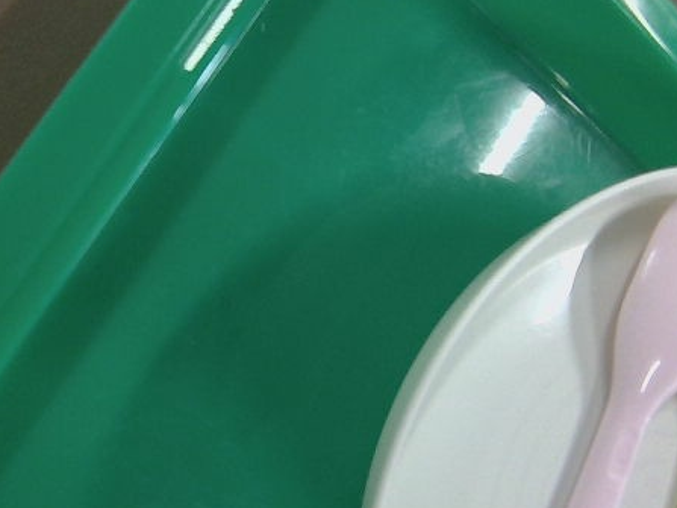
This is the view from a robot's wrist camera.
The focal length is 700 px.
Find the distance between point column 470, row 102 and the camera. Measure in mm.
201 millimetres.
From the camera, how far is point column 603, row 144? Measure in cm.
22.0 centimetres.
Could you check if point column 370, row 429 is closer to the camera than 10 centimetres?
No
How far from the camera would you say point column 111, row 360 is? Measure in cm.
Around 17.0 centimetres.
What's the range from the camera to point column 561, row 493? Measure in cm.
Looks like 17.1 centimetres.
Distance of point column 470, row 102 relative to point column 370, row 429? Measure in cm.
They're about 9.7 centimetres apart.
